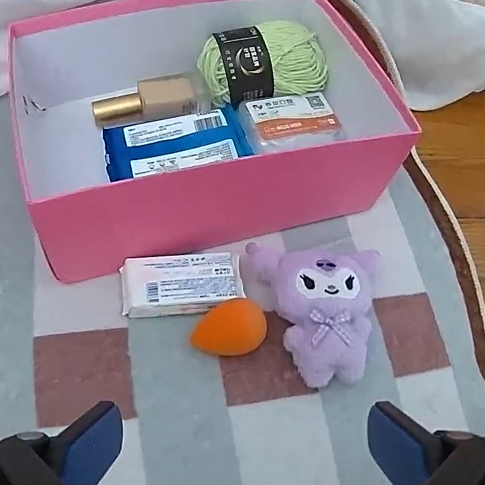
Left/right direction to push the orange egg-shaped sponge to the purple plush toy: right.
compared to the purple plush toy, the white tissue pack at <179, 284> is more to the left in this shot.
The horizontal direction the orange-labelled pack at <292, 124> must move in the image to reach the white tissue pack at <179, 284> is left.
direction to move the gold bottle to reach the orange-labelled pack at <292, 124>, left or right: right
Carrying the orange-labelled pack at <292, 124> to the pink box at <209, 217> means a horizontal move to the left in the frame.
the on-screen vertical direction for getting the orange-labelled pack at <292, 124> to the purple plush toy is down
Looking at the image, the purple plush toy is positioned relative to the gold bottle in this vertical direction: down.
Measured along the camera's axes, the move that sends the blue pack at <169, 147> to where the pink box at <209, 217> is comes to 4 cm right, 7 cm down and 6 cm back.
